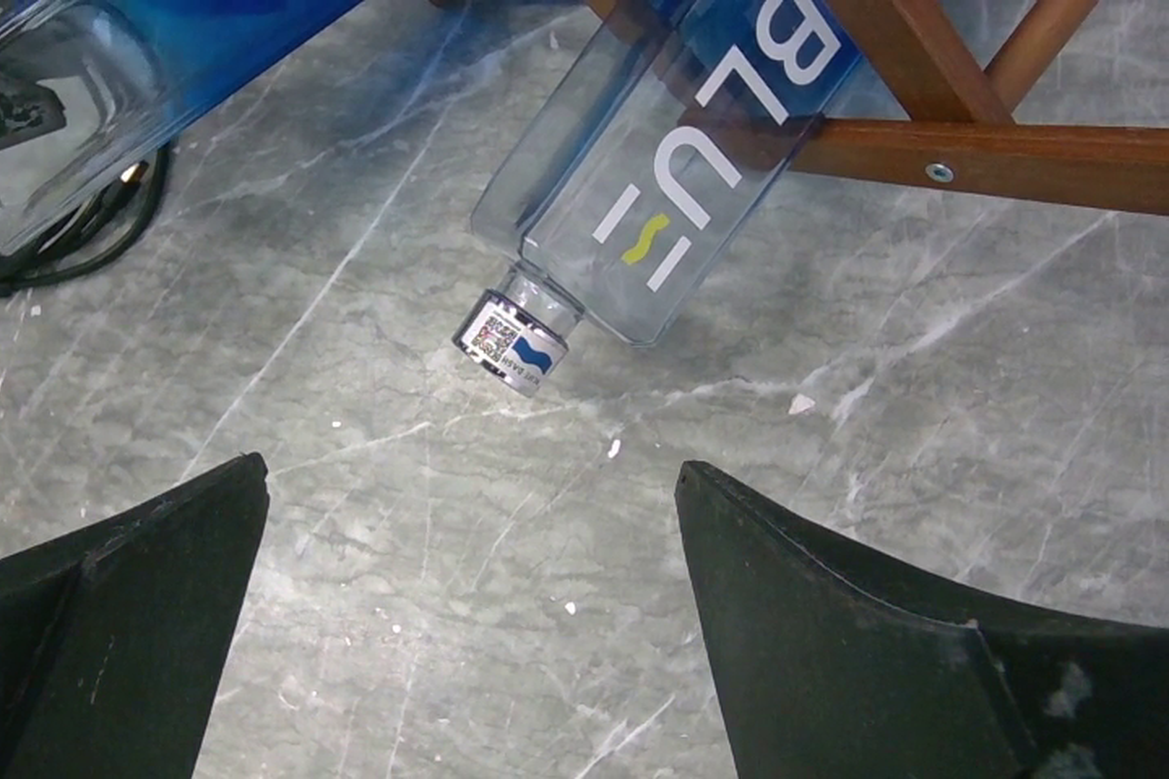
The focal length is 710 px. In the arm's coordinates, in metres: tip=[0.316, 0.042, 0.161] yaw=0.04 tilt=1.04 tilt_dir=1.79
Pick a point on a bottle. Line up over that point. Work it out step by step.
Bottle: pixel (681, 114)
Where the gripper would land: (590, 480)
Offset right in the image: about 0.046 m
Offset up in the image: about 0.102 m
Image right, in the arm's axes = (cos(yaw), sin(yaw)) = (cos(0.04), sin(0.04)) = (0.999, 0.040)
Image up, in the arm's axes = (-sin(yaw), cos(yaw)) = (-0.040, 0.999)
Move = offset right * image right + offset up * image up = 0.046 * (0.999, 0.040) + 0.102 * (-0.040, 0.999) = (0.042, 0.104) m
New position = tip + move = (0.316, 0.042) + (0.042, 0.104) = (0.358, 0.146) m
Distance to move = sqrt(0.042^2 + 0.104^2) = 0.112 m
Lined up already (within 0.02 m)? 0.112 >= 0.02, so no
